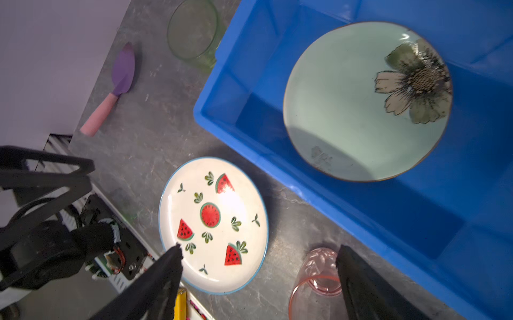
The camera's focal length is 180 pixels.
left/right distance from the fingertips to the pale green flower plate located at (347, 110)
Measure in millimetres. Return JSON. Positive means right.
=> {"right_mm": 125}
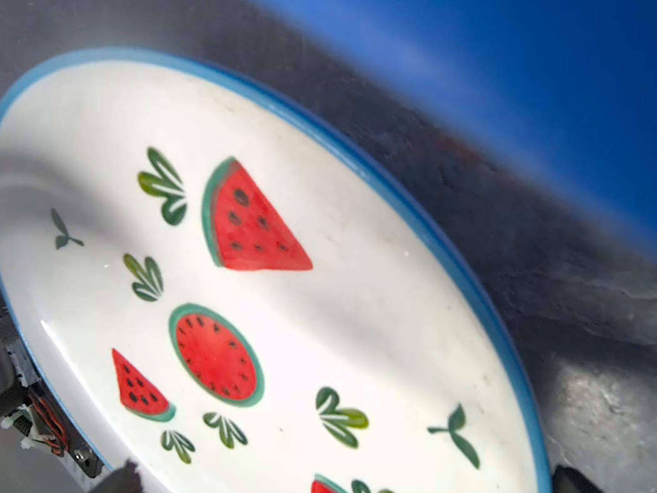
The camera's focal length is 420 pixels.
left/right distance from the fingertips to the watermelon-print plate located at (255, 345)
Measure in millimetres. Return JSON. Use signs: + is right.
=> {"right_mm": -27}
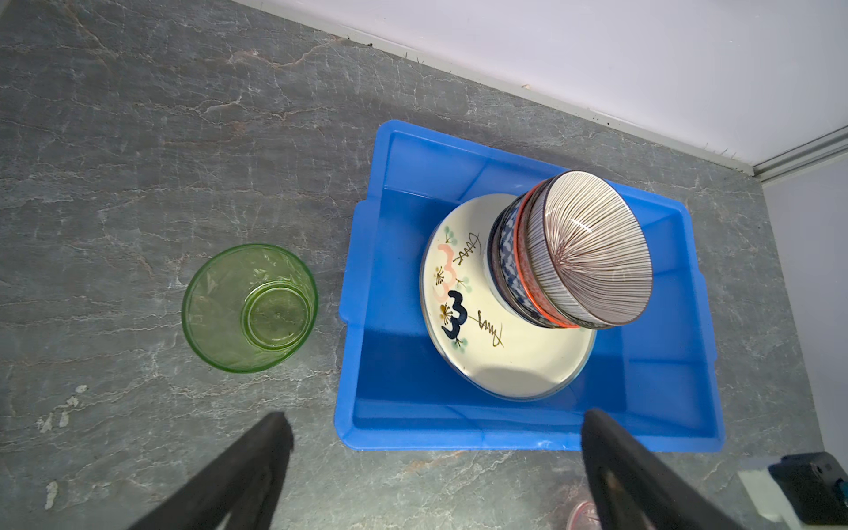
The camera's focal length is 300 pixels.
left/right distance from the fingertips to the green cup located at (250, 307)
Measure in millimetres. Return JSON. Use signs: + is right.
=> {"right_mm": -168}
